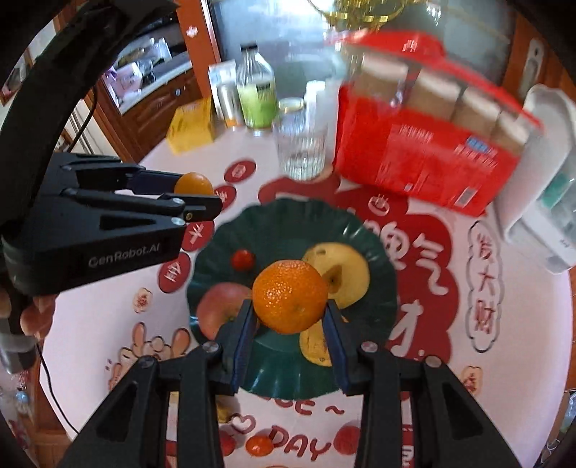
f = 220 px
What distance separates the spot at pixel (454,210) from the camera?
11.3 in

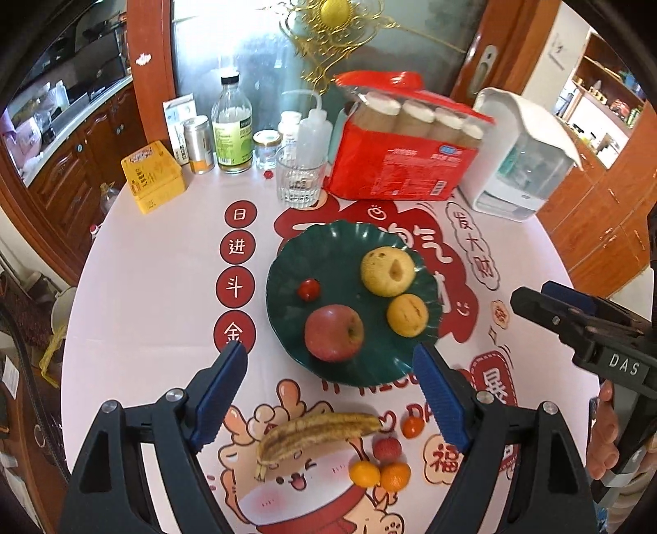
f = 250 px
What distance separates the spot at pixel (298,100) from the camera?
16.4 in

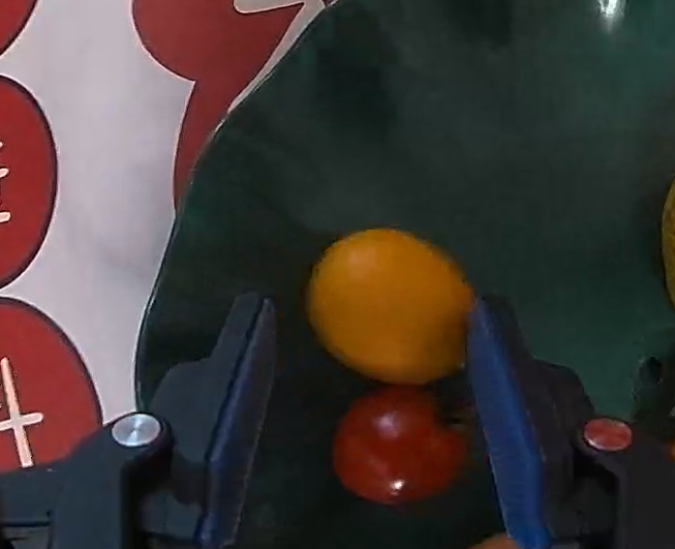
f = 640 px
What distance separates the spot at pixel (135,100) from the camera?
6.5 in

